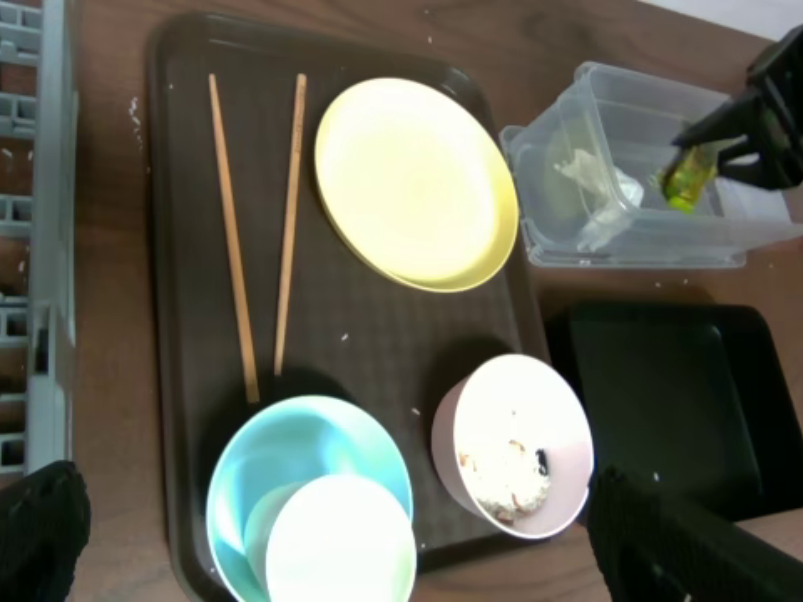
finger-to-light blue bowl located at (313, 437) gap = 9.6in
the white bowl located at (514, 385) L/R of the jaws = right
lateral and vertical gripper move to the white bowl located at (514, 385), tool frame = right 5.2in, down 6.2in
